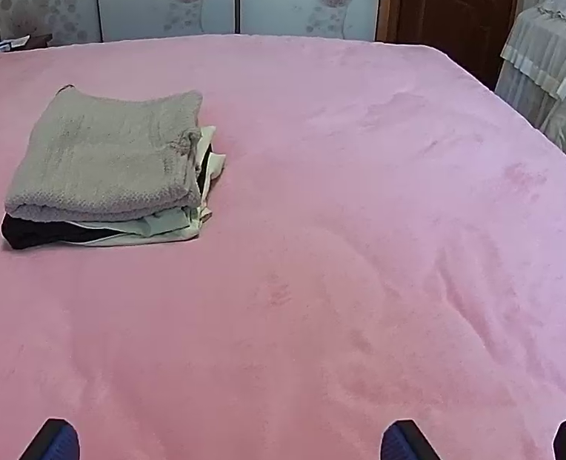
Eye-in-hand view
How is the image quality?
The image looks soft and slightly smeared, with fine detail lost.
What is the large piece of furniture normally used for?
Sleeping or resting on
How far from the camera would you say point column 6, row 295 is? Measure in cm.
44.7
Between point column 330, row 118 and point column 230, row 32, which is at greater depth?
point column 230, row 32
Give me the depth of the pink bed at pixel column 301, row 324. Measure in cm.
44.3
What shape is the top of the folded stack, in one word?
Rectangular
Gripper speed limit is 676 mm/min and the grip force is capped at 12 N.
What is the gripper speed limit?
The gripper speed limit is 676 mm/min.
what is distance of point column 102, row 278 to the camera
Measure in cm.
48.1
